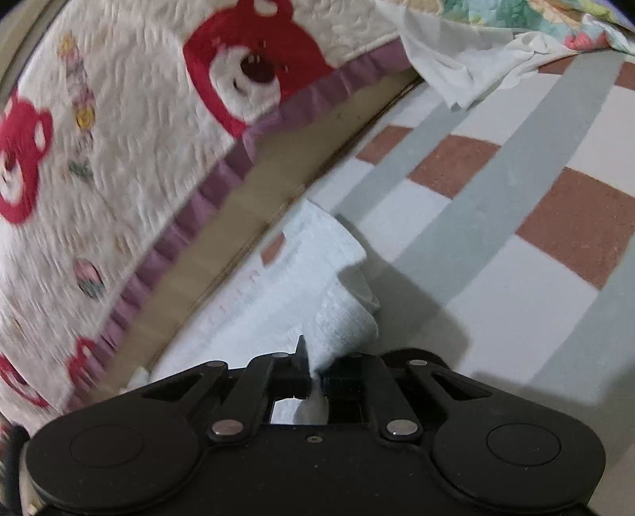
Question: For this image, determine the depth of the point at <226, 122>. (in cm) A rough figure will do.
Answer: 34 centimetres.

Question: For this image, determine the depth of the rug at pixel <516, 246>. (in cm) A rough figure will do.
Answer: 15 centimetres.

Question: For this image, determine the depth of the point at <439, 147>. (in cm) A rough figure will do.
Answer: 25 centimetres.

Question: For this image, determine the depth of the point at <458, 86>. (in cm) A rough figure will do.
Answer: 27 centimetres.

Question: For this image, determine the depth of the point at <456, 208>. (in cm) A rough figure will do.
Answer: 20 centimetres.

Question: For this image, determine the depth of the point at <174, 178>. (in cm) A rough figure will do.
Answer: 37 centimetres.

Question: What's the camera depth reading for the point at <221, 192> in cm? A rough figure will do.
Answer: 40 centimetres.

